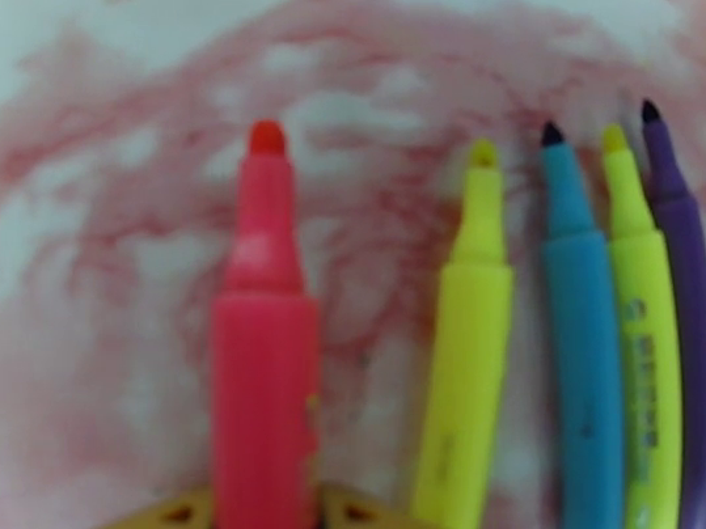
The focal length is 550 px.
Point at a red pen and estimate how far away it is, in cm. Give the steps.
Position in the image: (266, 321)
Opposite edges: (214, 393), (316, 393)
Size in the image = 316 − 214 = 102 px
Actual size ≈ 1.3 cm
Distance = focal length × actual size / size in the image = 550 × 1.3 / 102 = 7.0 cm
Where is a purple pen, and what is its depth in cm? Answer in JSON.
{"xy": [673, 207], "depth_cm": 9.9}
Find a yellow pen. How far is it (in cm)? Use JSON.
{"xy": [474, 309], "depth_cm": 9.8}
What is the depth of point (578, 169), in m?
0.103
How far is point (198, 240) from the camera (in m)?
0.110
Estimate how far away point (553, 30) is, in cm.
11.6
